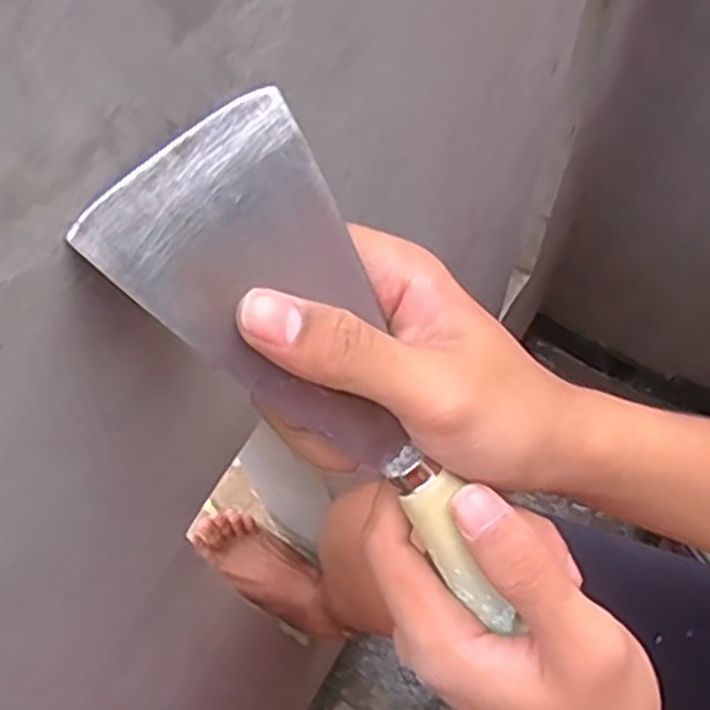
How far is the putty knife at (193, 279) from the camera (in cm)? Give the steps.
Opposite edges: (75, 220), (520, 627)
True span across the line of sight ≈ 18.4 cm
Span in pixels = √((520 − 75)² + (627 − 220)²) = 603 px
Focal length ≈ 800 px
Depth = focal length × true span ÷ span in pixels = 800 × 18.4 ÷ 603 = 24.4 cm
